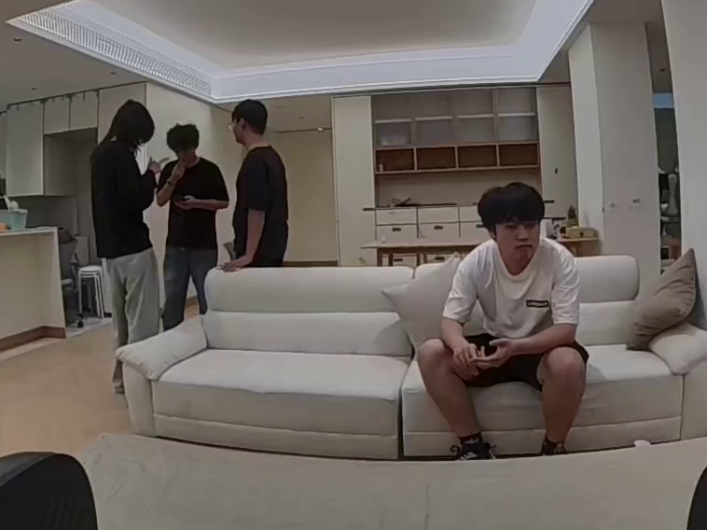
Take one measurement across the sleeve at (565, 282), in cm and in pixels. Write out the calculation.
Real span ≈ 26.4 cm
Endpoints: (565, 250), (565, 323)
Span in the image = 323 - 250 = 73 px
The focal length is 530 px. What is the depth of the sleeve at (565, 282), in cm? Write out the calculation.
Distance = focal length · real span / span in the image = 530 · 26.4 / 73 = 191.7 cm
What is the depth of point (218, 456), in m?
1.18
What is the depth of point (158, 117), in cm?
513.0
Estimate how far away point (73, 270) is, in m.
4.77
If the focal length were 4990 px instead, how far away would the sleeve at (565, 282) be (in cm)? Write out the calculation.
Distance = focal length · real span / span in the image = 4990 · 26.4 / 73 = 1804.6 cm
